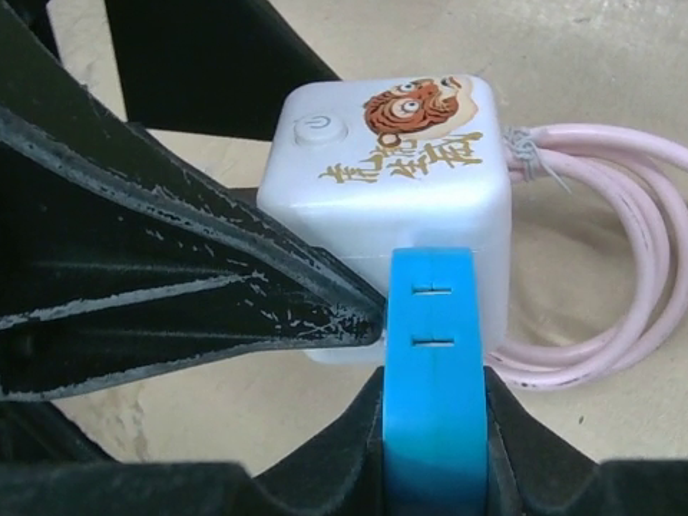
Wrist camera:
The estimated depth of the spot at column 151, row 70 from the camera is 0.189 m.
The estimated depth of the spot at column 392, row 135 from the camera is 0.147 m.
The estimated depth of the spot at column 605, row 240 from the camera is 0.235 m.
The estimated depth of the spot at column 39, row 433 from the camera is 0.421 m.
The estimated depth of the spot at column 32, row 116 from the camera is 0.097 m.
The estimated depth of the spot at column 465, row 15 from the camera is 0.273 m.
